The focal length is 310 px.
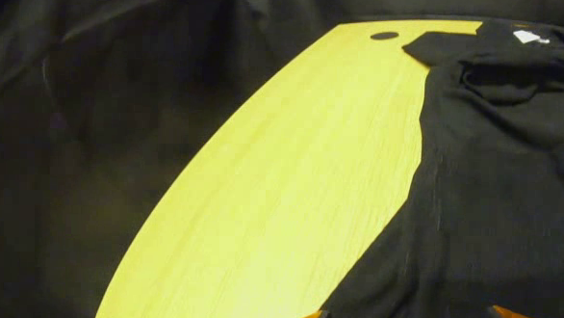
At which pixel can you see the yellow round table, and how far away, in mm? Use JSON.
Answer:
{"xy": [269, 201], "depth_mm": 232}

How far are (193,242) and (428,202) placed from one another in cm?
17.7

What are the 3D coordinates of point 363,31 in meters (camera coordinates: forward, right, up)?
(0.556, 0.140, 0.295)

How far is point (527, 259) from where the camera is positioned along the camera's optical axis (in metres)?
0.112

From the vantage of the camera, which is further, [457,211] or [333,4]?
[333,4]

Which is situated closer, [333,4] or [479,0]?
[479,0]

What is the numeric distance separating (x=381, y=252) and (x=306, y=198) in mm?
79

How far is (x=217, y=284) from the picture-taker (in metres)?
0.188

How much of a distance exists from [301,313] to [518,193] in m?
0.158

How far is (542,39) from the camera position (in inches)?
12.34

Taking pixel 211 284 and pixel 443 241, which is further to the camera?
pixel 211 284

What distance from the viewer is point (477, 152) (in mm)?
188

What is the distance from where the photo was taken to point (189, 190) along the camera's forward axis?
28.4cm

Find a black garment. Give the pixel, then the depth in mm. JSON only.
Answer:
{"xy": [558, 221], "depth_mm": 117}

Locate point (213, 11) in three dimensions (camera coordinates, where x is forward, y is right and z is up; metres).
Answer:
(0.673, -0.210, 0.405)

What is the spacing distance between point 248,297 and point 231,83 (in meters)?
0.696

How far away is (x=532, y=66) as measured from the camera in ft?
0.695

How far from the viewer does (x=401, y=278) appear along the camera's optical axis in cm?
13.7

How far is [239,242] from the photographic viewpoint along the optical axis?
210 mm
